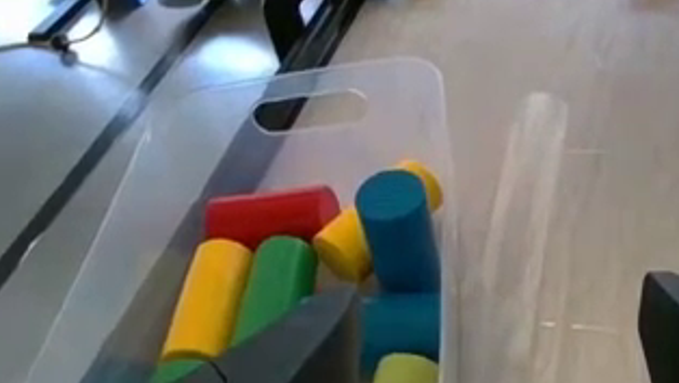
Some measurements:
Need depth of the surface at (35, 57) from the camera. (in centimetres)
268.7 cm.
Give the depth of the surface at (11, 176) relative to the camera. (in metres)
It's about 2.166 m away.
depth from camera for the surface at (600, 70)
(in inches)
It's about 15.8 in away.
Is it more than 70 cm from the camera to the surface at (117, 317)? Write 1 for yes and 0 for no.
0
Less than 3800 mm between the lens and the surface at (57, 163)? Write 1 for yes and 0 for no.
1
